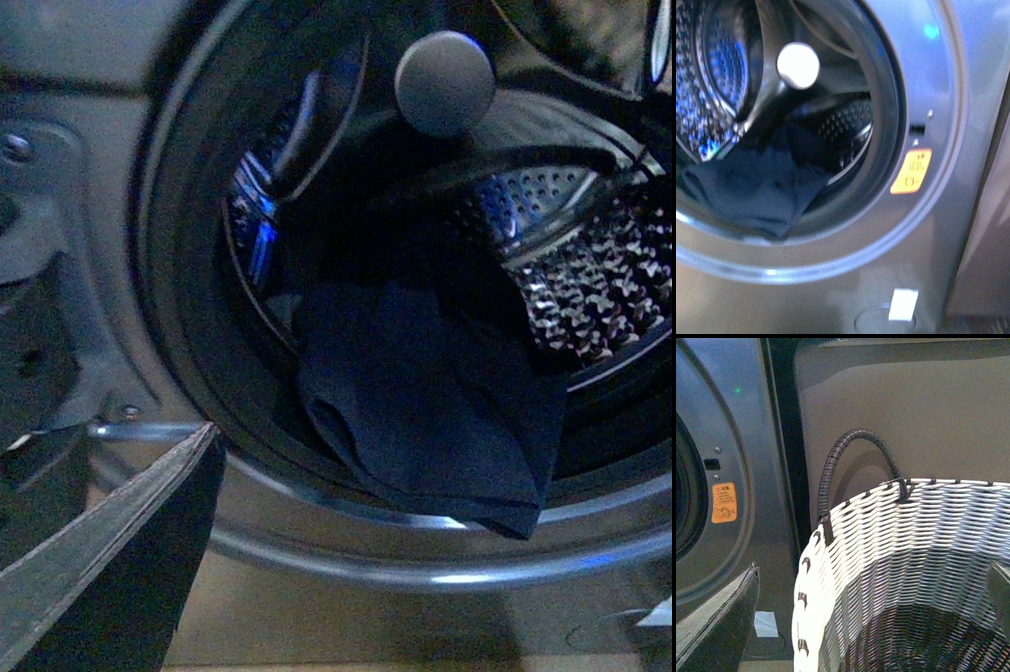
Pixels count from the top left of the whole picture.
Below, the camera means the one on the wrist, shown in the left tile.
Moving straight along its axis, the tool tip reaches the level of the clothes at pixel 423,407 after 9.7 inches.
